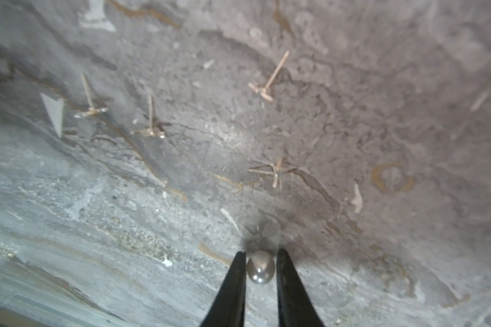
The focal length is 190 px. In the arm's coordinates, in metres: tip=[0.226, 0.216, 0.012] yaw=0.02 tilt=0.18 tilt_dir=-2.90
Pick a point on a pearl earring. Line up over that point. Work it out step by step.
Pearl earring: at (261, 266)
Going straight down, the gripper lands at: (264, 262)
Offset right in the image ~ 0.000 m
Offset up in the image ~ 0.005 m, after correcting for the viewing angle (in raw pixels, the point is below the landing spot)
Image right, in the arm's axes = (cos(yaw), sin(yaw)) = (cos(0.02), sin(0.02)) = (1.000, 0.020)
Image up, in the arm's axes = (-sin(yaw), cos(yaw)) = (-0.020, 1.000)
Move = offset right * image right + offset up * image up = 0.000 * (1.000, 0.020) + 0.005 * (-0.020, 1.000) = (0.000, 0.005) m
Target = tip + move = (0.226, 0.216) + (0.000, 0.005) = (0.226, 0.221) m
Length of the move = sqrt(0.000**2 + 0.005**2) = 0.005 m
Lined up before the move (within 0.02 m)? 0.005 < 0.02, so yes
